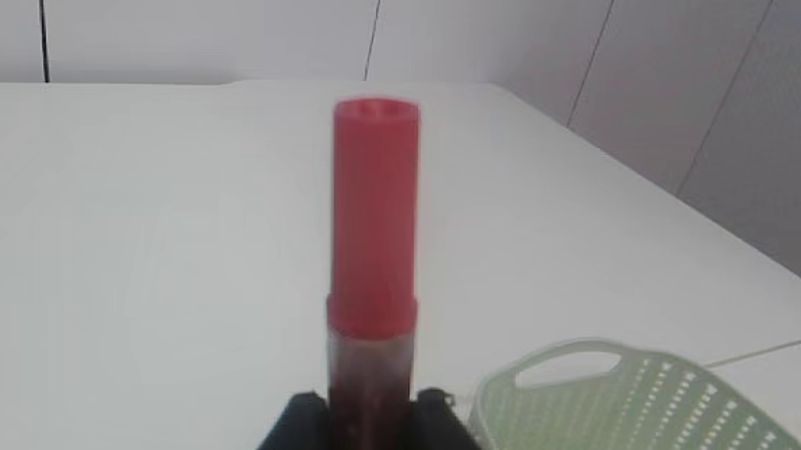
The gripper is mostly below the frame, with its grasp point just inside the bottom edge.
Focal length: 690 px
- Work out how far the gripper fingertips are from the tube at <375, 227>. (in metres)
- 0.04 metres away.
